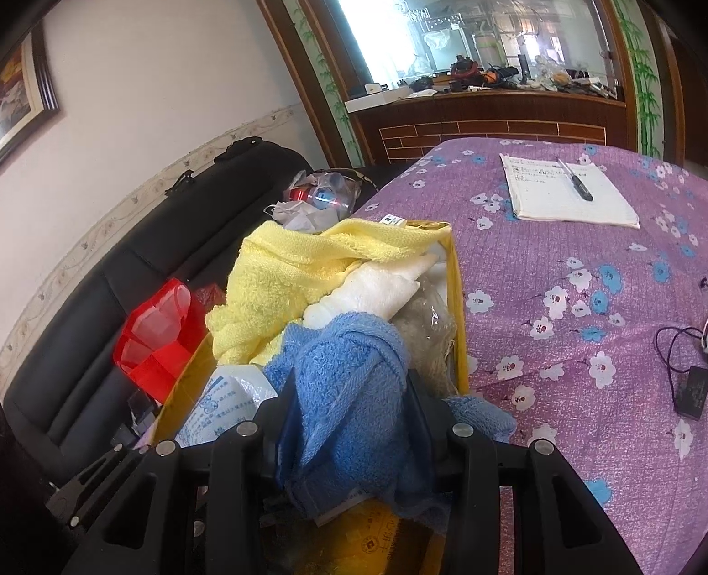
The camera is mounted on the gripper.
the blue towel at (347, 389) depth ... 87 mm.
which farther the notebook at (569, 196) vs the yellow box at (457, 307) ... The notebook.
depth diff the table at (584, 316) - the spot at pixel (320, 375) ... 61 mm.
range the yellow box at (457, 307) to the spot at pixel (400, 472) ... 95 mm.
distance from the blue towel at (347, 389) to the notebook at (569, 196) ... 363 mm.
additional distance the spot at pixel (288, 123) beyond the spot at pixel (356, 225) ... 1276 mm.
the spot at pixel (400, 472) depth estimate ... 81 mm.
